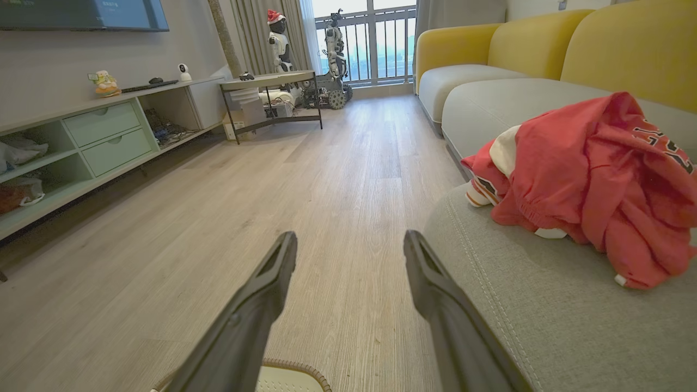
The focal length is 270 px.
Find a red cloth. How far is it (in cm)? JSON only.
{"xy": [601, 184], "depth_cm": 22.4}
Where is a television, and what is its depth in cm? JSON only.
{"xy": [136, 15], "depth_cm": 189.2}
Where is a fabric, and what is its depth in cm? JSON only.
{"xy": [444, 78], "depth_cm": 176.6}
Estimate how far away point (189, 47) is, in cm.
246.0
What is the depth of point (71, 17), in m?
1.472
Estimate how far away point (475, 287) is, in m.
0.296
